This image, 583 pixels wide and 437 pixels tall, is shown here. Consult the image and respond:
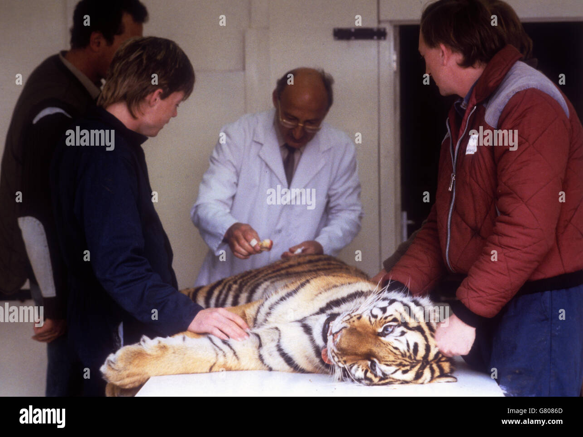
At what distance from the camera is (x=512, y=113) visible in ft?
5.38

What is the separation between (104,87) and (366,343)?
4.02 ft

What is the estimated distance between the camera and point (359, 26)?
2.57m

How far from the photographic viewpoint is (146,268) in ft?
6.09

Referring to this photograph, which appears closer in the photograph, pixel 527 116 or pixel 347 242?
pixel 527 116

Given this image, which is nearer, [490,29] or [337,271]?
[490,29]

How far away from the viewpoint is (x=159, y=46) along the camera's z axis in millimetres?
2011

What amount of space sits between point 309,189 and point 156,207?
0.67 m

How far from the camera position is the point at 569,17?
8.19 ft

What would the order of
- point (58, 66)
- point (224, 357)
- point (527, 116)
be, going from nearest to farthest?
1. point (527, 116)
2. point (224, 357)
3. point (58, 66)

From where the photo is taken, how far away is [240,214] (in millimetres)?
2527

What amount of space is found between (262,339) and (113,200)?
0.67 metres

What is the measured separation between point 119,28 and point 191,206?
31.7 inches

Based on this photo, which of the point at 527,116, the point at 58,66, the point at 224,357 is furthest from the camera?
the point at 58,66

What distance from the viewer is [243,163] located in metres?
2.56

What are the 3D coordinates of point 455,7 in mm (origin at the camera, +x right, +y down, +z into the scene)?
(506, -652, 1801)

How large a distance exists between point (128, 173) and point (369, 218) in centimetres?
118

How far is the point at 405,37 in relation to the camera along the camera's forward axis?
2.63 m

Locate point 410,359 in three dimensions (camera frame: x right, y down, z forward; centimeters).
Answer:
(38, 45, 185)

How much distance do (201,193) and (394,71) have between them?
101cm

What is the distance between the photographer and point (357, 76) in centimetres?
259

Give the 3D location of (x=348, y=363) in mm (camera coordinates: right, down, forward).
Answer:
(182, 463, 1869)

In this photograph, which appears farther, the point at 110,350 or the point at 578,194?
the point at 110,350
